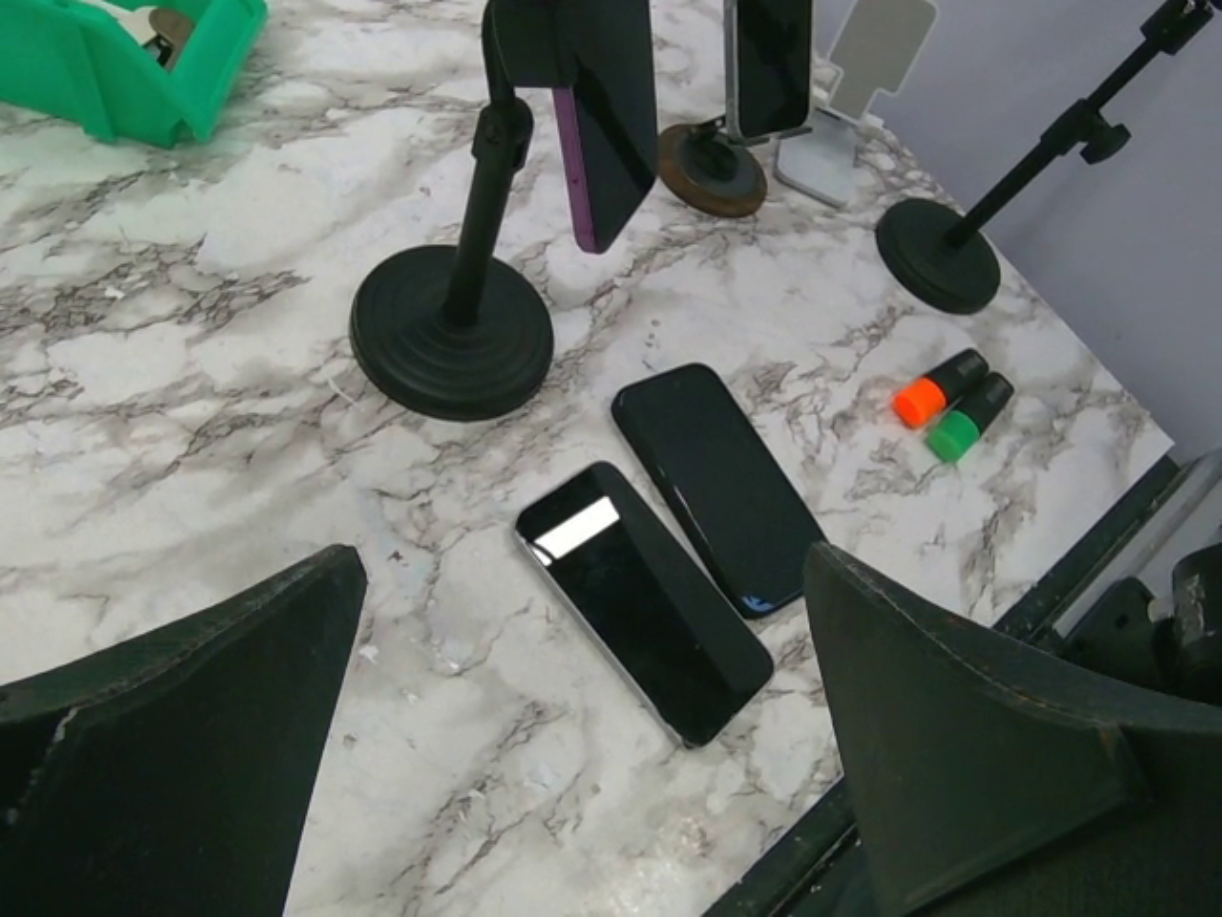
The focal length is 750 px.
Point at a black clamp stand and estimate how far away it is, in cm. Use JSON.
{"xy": [936, 249], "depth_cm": 59.8}
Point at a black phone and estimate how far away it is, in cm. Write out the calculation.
Position in the image: (631, 581)
Edges: (553, 491), (735, 712)
Size in the image = sqrt((735 - 553)^2 + (712 - 491)^2) = 286 px
True size ≈ 14.3 cm
Depth = focal length * true size / size in the image = 750 * 14.3 / 286 = 37.5 cm
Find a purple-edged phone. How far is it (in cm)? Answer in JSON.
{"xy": [608, 109], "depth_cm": 26.2}
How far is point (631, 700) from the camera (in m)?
0.362
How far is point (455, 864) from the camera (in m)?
0.305
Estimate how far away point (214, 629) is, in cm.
9.9
